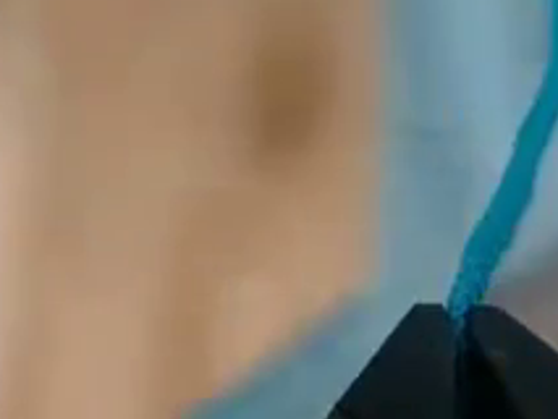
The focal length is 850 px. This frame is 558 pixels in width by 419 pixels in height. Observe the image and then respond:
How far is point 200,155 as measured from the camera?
45.5 cm

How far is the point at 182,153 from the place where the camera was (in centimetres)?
46.1

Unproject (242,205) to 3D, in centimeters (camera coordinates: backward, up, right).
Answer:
(-43.0, 0.2, -1.7)

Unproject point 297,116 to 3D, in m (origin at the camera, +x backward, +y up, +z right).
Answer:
(-0.432, 0.047, 0.011)

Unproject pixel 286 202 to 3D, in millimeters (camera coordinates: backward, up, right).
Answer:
(-418, 3, 5)

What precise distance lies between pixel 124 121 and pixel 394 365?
1.379ft

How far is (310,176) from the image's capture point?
417 mm

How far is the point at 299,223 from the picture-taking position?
0.410 m

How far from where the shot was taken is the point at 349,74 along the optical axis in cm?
42.5

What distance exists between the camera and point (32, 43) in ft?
1.800

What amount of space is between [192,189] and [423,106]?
0.129 meters

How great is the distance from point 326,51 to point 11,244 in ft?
0.686

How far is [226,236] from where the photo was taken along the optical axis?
0.429 m

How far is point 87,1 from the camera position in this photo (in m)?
0.538

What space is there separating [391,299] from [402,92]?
0.103 metres

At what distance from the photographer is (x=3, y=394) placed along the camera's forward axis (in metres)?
0.463
